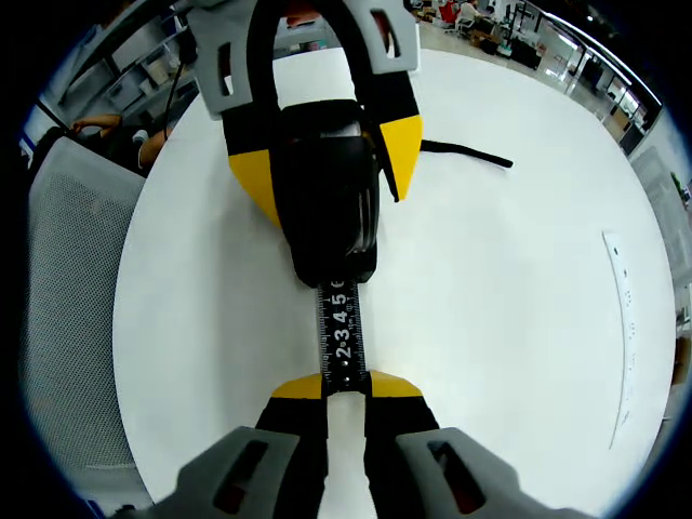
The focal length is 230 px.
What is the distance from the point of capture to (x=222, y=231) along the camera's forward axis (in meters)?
0.164

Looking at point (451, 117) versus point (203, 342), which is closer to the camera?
point (203, 342)

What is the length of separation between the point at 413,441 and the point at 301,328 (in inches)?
3.90

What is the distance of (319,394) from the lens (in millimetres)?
82

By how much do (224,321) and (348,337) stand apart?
0.089 meters

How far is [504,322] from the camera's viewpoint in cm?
12.5

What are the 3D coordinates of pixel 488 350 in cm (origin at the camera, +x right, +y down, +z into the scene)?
(9.2, 5.5, 12.1)

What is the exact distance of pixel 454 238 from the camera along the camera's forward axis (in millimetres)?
147

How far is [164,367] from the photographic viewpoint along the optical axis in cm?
13.0

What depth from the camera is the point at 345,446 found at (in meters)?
0.109

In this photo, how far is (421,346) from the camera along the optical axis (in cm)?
12.7

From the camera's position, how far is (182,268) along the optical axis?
0.514 ft

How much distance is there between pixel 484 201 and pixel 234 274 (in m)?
0.202

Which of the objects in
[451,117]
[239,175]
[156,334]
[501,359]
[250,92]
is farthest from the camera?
[451,117]

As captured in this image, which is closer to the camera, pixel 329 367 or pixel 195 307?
pixel 329 367

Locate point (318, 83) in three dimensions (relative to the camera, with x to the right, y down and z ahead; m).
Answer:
(-0.038, -0.246, 0.234)

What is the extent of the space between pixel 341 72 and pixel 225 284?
31.8cm

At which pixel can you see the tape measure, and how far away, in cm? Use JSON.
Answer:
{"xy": [330, 184], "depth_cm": 8.5}
